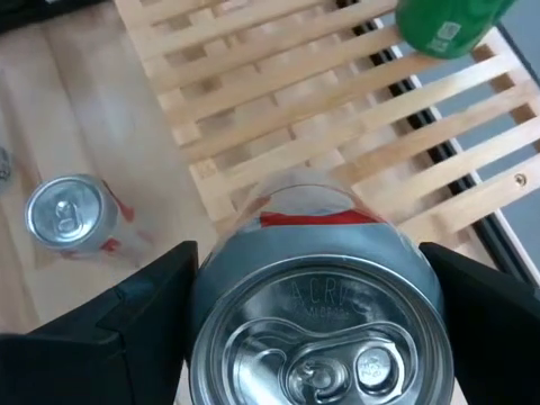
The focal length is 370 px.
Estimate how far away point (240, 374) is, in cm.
7.5
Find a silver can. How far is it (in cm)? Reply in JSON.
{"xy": [79, 218], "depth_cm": 26.1}
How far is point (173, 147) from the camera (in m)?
0.407
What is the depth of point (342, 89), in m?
0.252
